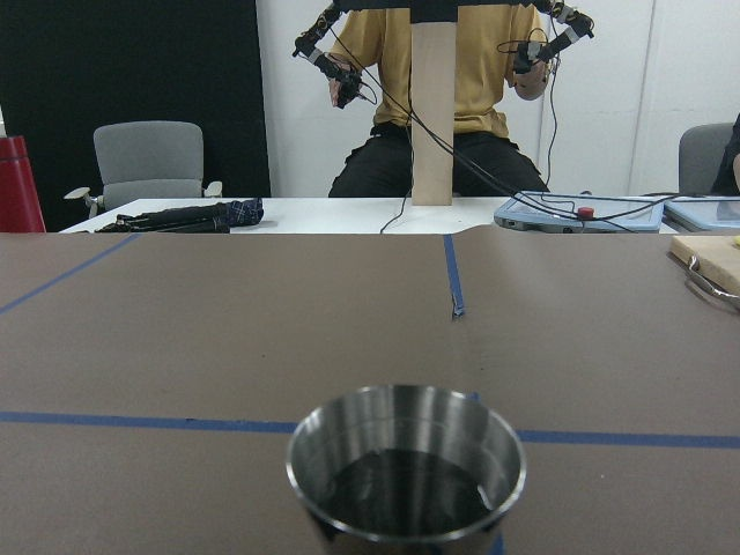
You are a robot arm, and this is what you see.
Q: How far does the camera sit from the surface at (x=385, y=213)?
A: Approximately 1.208 m.
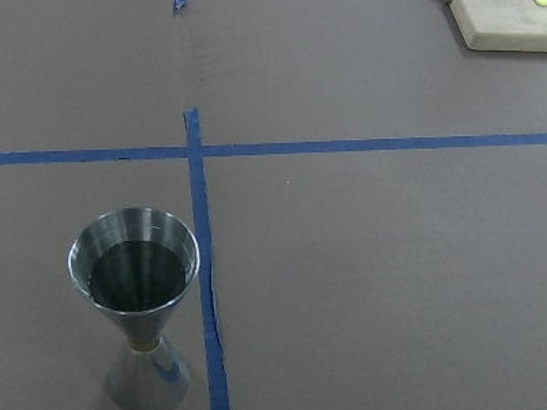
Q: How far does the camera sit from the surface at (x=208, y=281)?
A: Approximately 0.367 m.
